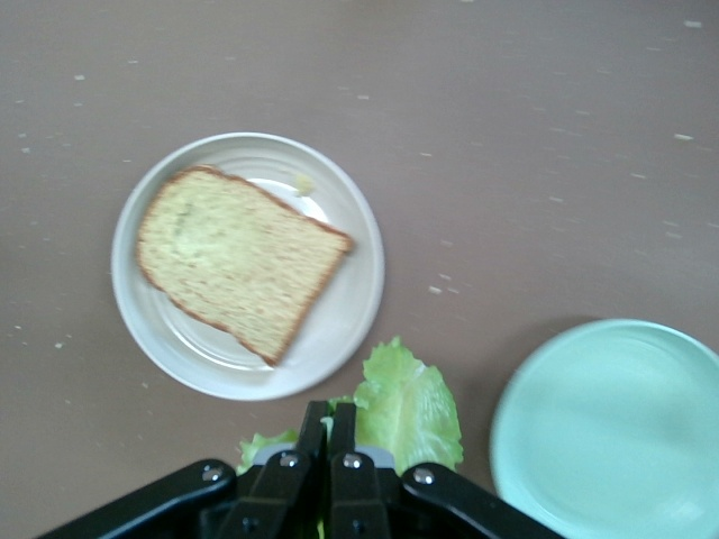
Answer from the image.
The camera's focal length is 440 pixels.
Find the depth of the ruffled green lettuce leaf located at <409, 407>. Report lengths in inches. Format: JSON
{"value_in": 6.6}

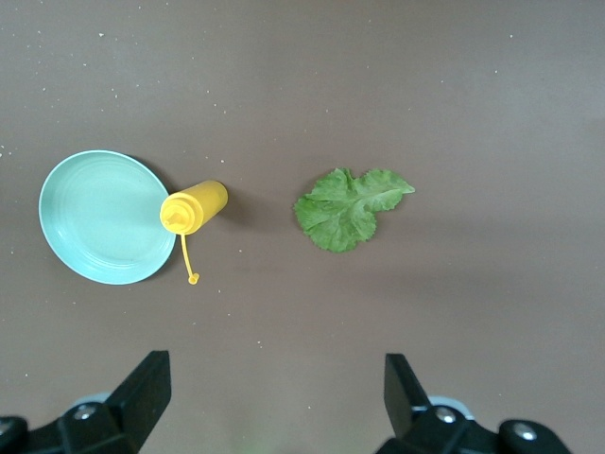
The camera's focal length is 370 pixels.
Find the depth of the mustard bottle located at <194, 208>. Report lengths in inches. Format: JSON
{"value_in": 15.5}

